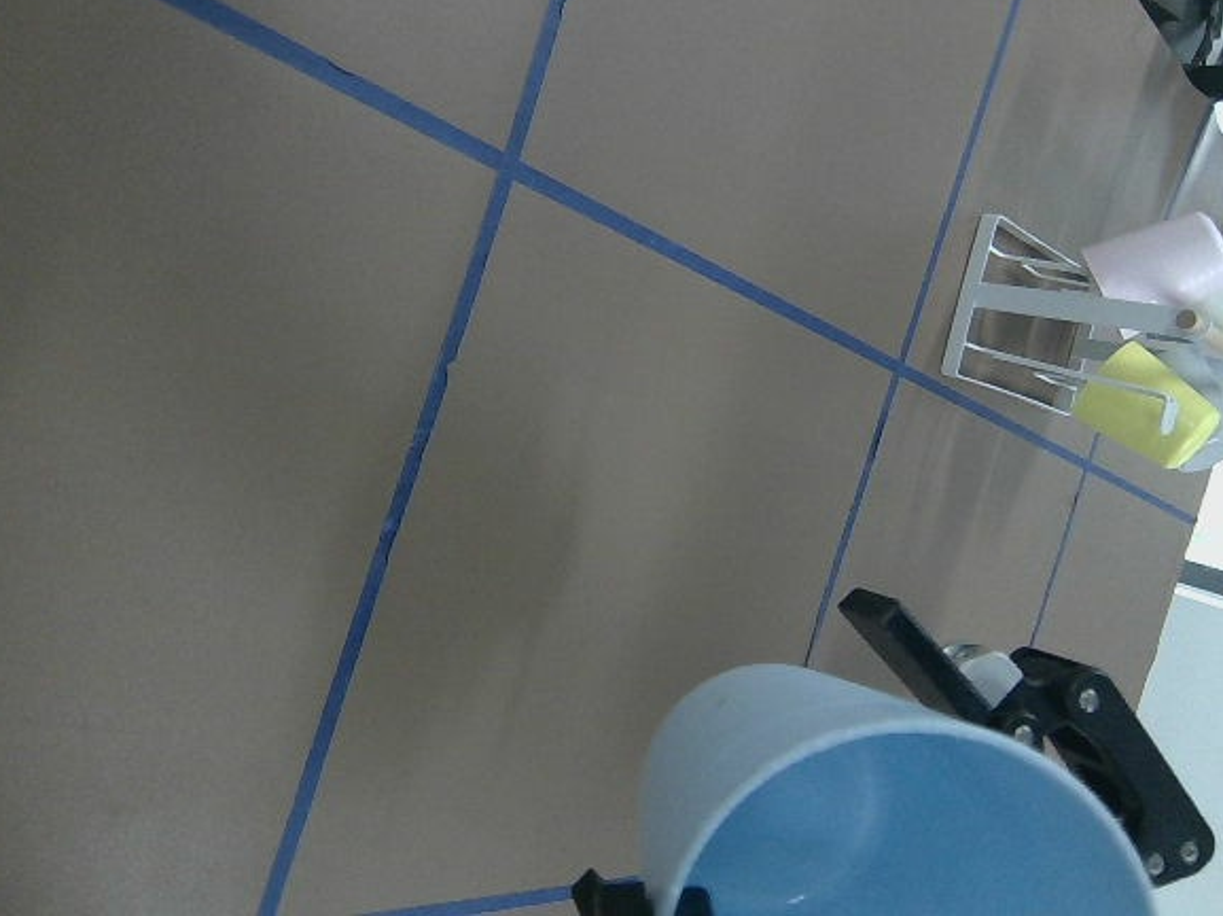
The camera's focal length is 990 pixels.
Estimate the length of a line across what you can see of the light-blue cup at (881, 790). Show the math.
Real span ~ 10.1 cm
Opposite edges: (643, 790), (1086, 790)
Span in the image = 1086 - 643 = 443 px
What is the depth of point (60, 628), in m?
0.39
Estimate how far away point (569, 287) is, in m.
0.52
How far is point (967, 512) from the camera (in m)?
0.87
